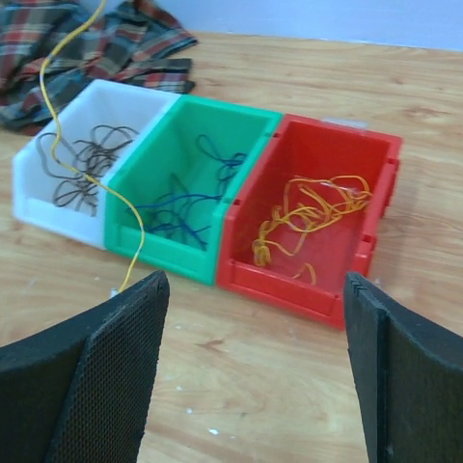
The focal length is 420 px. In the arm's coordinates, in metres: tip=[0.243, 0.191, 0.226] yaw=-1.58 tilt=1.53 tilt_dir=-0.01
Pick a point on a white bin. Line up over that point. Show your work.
White bin: at (116, 105)
Going straight down, the gripper lands at: (291, 427)
Gap right in the picture ≈ -0.197 m
Gap up in the picture ≈ 0.345 m
Picture right, in the arm's axes = (cos(yaw), sin(yaw)) = (cos(-1.58), sin(-1.58)) = (-0.009, -1.000)
Picture up, in the arm's axes = (-sin(yaw), cos(yaw)) = (1.000, -0.009)
Move = gap right · picture right + gap up · picture up = -0.197 · (-0.009, -1.000) + 0.345 · (1.000, -0.009) = (0.347, 0.194) m
Target = tip + move = (0.243, 0.191) + (0.347, 0.194) = (0.590, 0.385) m
Distance to move = √(0.347² + 0.194²) = 0.398 m
Lined up before the move (within 0.02 m)? 0.398 ≥ 0.02, so no
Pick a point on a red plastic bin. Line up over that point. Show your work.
Red plastic bin: at (320, 149)
Going straight down, the gripper lands at: (291, 427)
Gap right in the picture ≈ 0.040 m
Gap up in the picture ≈ 0.249 m
Picture right, in the arm's axes = (cos(yaw), sin(yaw)) = (cos(-1.58), sin(-1.58)) = (-0.009, -1.000)
Picture up, in the arm's axes = (-sin(yaw), cos(yaw)) = (1.000, -0.009)
Move = gap right · picture right + gap up · picture up = 0.040 · (-0.009, -1.000) + 0.249 · (1.000, -0.009) = (0.249, -0.042) m
Target = tip + move = (0.243, 0.191) + (0.249, -0.042) = (0.492, 0.149) m
Distance to move = √(0.249² + (-0.042)²) = 0.253 m
Lined up before the move (within 0.02 m)? 0.253 ≥ 0.02, so no
